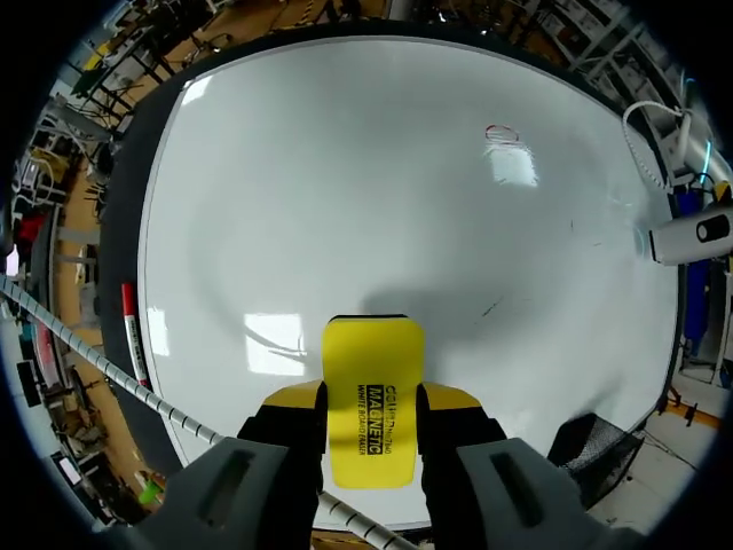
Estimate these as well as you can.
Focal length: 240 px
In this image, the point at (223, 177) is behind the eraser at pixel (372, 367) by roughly 7.3 centimetres.
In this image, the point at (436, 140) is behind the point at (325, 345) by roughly 7.3 centimetres.
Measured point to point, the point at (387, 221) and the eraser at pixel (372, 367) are 10.8 centimetres apart.
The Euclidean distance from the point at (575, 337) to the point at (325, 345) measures 23.2 centimetres.
